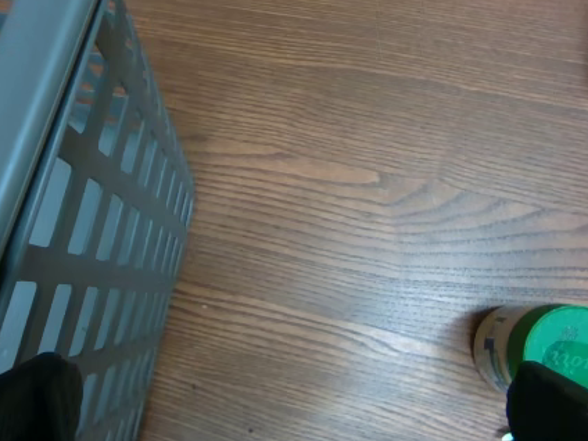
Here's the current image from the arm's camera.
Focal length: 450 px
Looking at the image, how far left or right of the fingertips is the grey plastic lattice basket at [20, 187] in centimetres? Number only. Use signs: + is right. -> -5.0
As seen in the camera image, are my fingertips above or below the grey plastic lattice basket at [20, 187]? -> below
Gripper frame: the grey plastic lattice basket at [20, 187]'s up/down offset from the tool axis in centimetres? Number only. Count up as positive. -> 4.0
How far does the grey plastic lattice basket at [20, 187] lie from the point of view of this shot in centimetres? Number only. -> 8.5
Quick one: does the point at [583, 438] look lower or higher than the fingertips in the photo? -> lower
